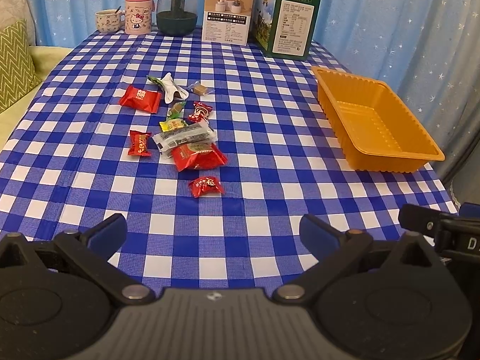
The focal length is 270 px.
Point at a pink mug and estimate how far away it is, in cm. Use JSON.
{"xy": [139, 1], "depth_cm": 67.1}
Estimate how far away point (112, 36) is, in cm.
70.7
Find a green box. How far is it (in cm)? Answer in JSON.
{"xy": [284, 11], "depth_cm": 58.7}
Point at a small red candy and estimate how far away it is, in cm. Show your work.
Pixel: (202, 185)
Edges: (190, 188), (220, 184)
Apparent size = √((220 − 190)² + (188 − 184)²) = 30 px
Actual size ≈ 3.7 cm
Distance from the camera = focal length × actual size ÷ apparent size = 270 × 3.7 ÷ 30 = 33.3 cm
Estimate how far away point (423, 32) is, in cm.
76.3
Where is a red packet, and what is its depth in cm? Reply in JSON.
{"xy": [141, 99], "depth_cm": 43.3}
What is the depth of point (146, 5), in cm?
69.2
